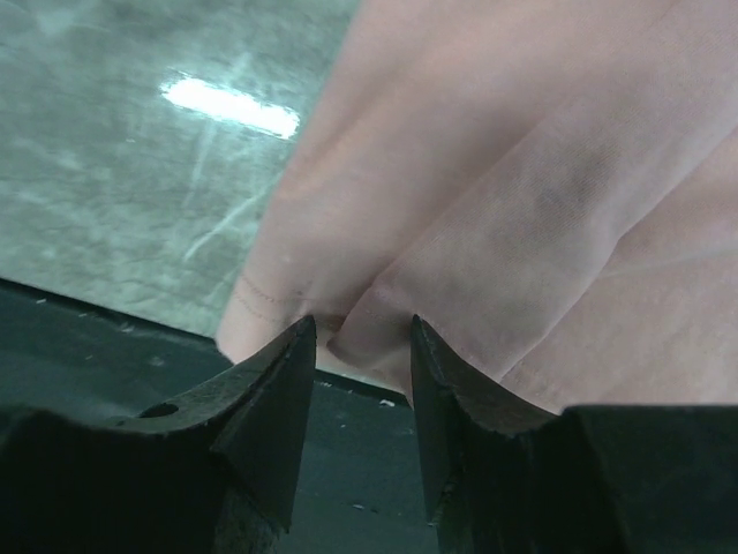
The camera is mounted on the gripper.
Is the gripper's aim off the pink cloth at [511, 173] by no more than 5 cm? (yes/no) Answer: No.
After going 1 cm forward, am I still short of the pink cloth? (yes/no) Answer: Yes.
